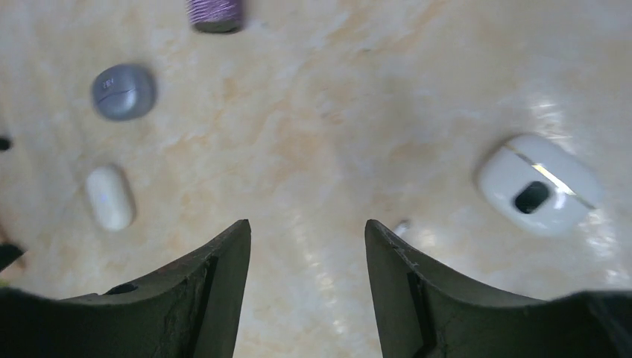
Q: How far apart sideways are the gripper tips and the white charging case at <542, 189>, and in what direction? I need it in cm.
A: 12.3 cm right.
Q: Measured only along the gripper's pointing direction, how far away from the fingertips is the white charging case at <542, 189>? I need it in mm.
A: About 23 mm.
